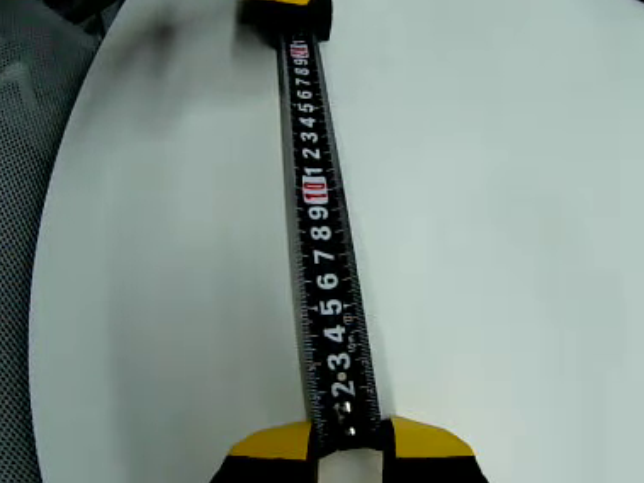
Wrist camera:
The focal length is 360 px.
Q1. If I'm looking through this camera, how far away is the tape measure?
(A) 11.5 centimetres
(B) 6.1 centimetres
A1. (A) 11.5 centimetres

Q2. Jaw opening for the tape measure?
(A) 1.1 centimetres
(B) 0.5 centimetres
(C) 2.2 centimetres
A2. (C) 2.2 centimetres

